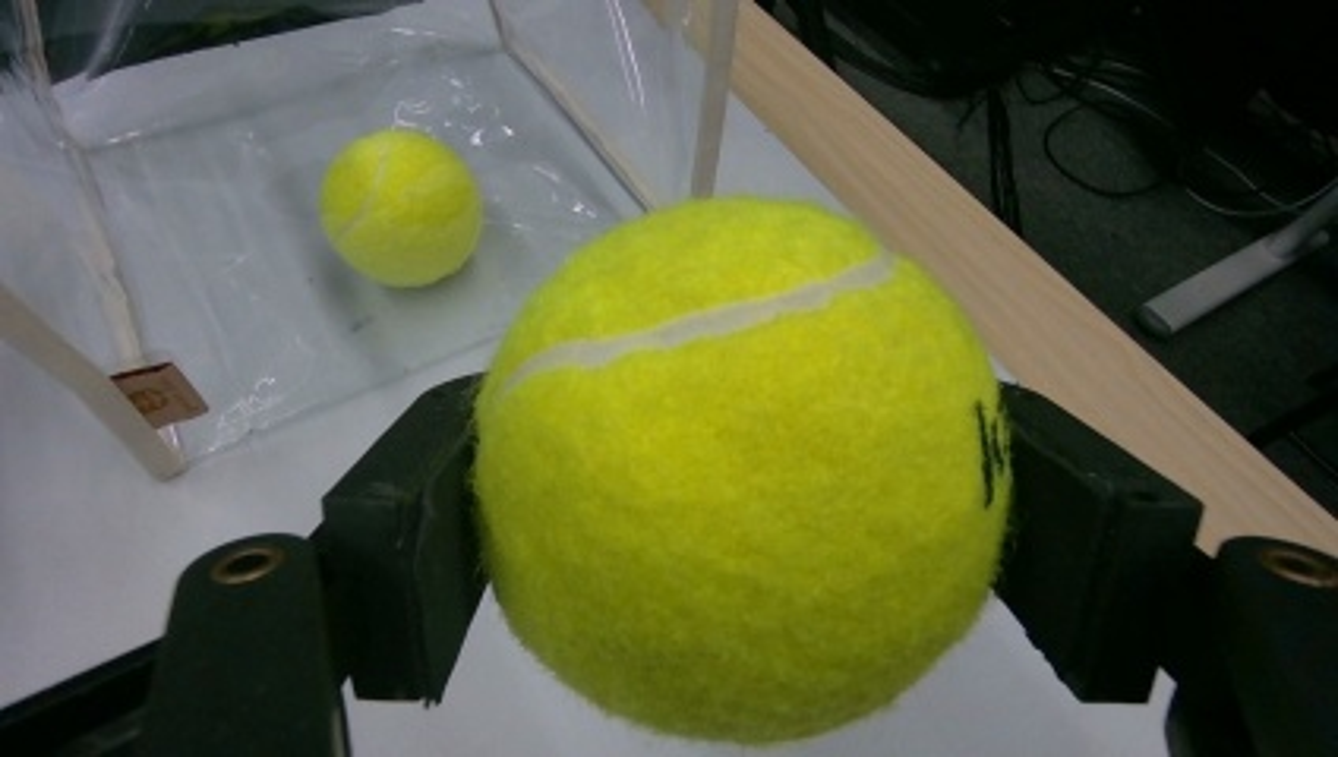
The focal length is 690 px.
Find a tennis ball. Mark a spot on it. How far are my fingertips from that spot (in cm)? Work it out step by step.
Where the fingertips would meet: pixel (722, 417), depth ≈ 11.2 cm
Tennis ball: pixel (746, 481), depth ≈ 6.4 cm
Ahead = object depth − fingertip depth = 6.4 − 11.2 = -4.8 cm
Right of the fingertips ≈ -0.1 cm
Down from the fingertips ≈ 0.3 cm
Distance = √(ahead² + right² + down²) = √((-4.8)² + (-0.1)² + 0.3²) = 4.8 cm
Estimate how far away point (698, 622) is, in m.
0.065
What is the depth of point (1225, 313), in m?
1.217
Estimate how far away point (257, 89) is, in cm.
38.3
